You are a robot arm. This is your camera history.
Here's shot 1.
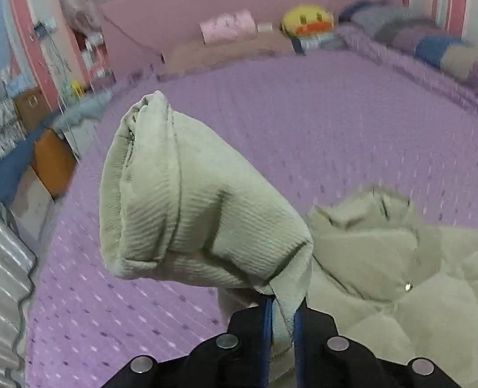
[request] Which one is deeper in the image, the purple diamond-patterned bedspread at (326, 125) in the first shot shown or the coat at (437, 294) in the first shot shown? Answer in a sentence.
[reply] That's the purple diamond-patterned bedspread.
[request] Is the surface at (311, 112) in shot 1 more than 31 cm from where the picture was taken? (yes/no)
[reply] yes
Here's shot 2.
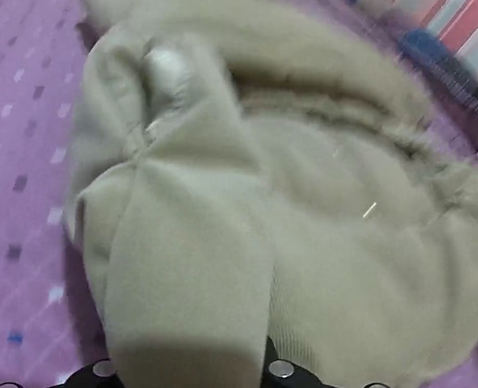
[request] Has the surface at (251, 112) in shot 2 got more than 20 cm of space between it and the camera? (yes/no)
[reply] yes
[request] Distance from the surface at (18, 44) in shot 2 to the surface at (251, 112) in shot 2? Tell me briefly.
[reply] Around 24.2 cm, point to point.
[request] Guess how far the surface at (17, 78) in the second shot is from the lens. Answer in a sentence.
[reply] That's 21.9 cm.
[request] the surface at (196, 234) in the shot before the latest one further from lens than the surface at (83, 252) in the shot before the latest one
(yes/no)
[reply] no
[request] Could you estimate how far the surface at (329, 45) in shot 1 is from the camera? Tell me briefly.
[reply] Approximately 124.3 cm.
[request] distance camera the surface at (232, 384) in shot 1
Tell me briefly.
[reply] Approximately 6.2 cm.
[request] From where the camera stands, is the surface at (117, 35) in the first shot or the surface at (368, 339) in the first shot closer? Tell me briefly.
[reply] Closer: the surface at (368, 339) in the first shot
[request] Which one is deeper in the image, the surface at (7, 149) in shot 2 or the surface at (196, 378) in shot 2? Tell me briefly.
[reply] Probably the surface at (7, 149) in shot 2.
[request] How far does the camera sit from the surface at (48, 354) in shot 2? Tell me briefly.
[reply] 12.3 cm from the camera.
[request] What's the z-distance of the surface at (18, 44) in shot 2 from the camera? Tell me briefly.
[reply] About 24.4 cm from the camera.
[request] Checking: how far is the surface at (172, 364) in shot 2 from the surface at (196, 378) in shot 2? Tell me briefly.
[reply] Estimated: 0.7 cm.
